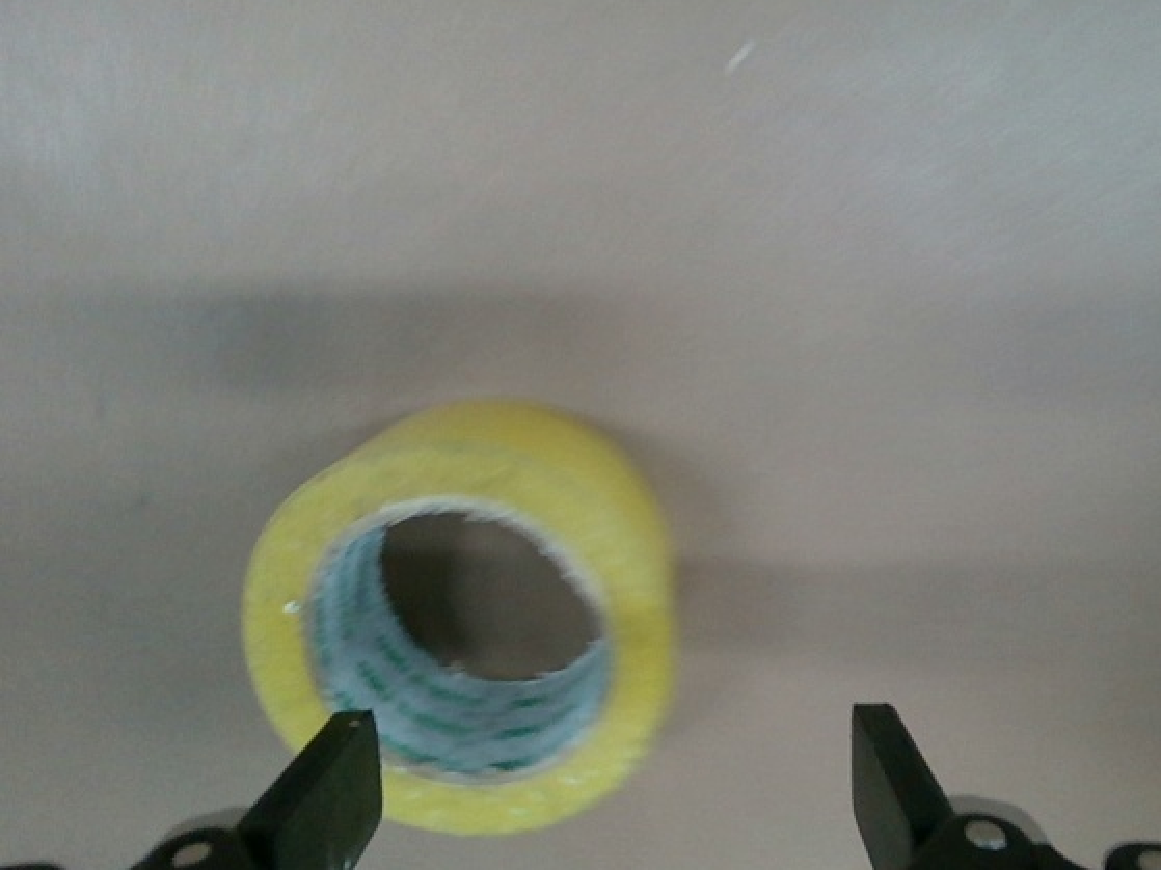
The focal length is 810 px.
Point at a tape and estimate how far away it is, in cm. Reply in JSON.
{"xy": [487, 756], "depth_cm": 21.9}
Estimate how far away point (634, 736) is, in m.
0.205
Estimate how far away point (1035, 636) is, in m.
0.248
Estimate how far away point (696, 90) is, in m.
0.212
